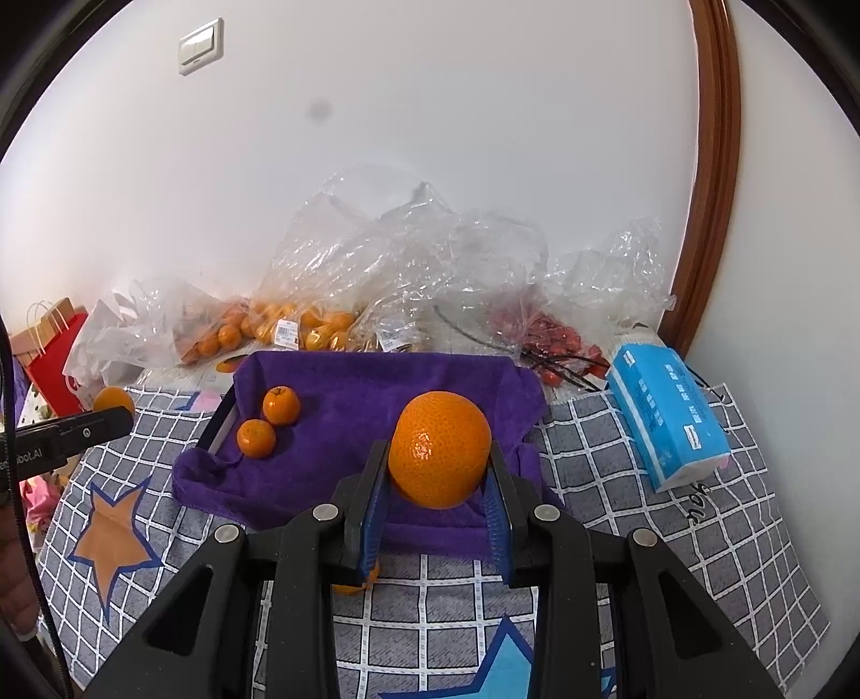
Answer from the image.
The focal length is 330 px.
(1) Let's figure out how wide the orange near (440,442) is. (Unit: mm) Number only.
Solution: 30
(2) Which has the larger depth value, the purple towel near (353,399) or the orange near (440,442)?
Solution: purple towel
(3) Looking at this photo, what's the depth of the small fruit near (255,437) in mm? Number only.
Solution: 288
